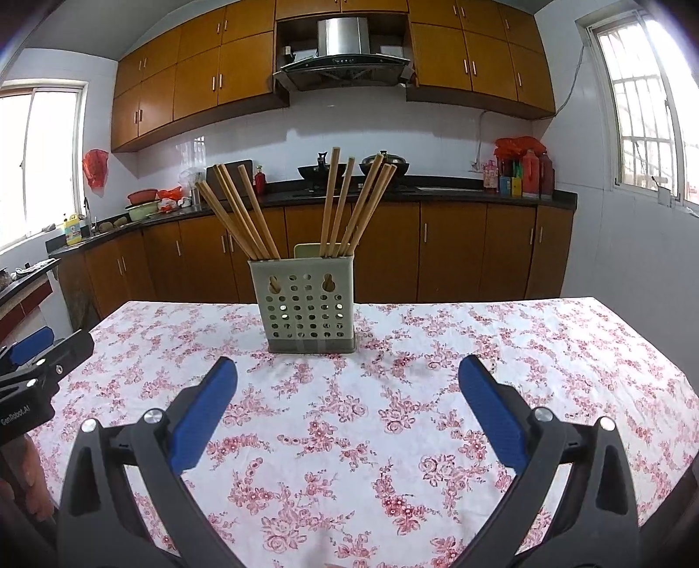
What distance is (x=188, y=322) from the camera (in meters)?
0.45

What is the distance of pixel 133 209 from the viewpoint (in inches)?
66.47

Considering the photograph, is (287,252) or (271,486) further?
(287,252)

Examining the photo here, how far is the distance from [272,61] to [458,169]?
5.153 ft

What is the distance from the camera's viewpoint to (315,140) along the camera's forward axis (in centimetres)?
179.4

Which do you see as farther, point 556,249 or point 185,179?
point 185,179

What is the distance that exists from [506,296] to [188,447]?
1.90 metres

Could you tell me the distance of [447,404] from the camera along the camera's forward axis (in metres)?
0.27

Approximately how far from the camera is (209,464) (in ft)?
0.65

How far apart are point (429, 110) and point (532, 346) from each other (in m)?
1.96

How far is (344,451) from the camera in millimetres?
225

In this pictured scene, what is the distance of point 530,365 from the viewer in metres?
0.31

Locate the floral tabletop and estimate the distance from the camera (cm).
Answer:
[393, 414], 26.8 cm

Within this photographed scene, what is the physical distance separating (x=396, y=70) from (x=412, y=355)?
177.1 centimetres

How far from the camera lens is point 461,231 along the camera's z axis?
4.767ft

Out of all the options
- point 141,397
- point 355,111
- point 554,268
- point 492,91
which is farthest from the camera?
point 355,111

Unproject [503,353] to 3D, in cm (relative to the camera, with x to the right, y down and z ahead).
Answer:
(23.3, 10.2, 34.7)

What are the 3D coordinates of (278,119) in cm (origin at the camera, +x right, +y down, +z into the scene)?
(-53.5, -127.2, 173.7)
